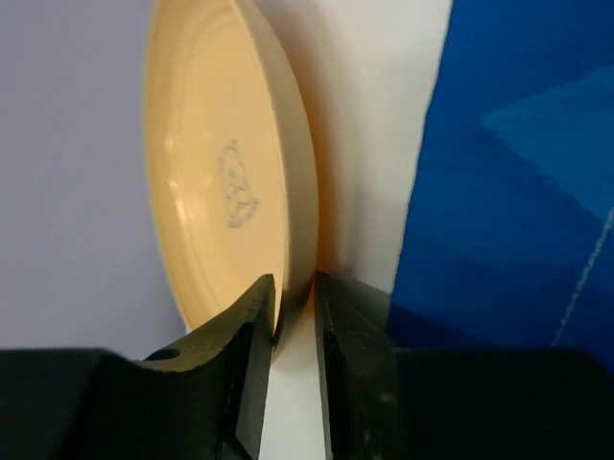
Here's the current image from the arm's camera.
(1) How far from the camera would you say the spot at pixel (390, 149) is?
Solution: 10.1 cm.
(2) What depth does the camera see the spot at pixel (486, 131) at?
Solution: 7.5 cm.
(3) Quick check: how far is the spot at pixel (390, 149) from the spot at pixel (524, 414)?
Solution: 8.0 cm.
(4) If you stretched a string from the spot at pixel (550, 322) straight to the spot at pixel (35, 325), how long would it be?
Solution: 45.2 cm.
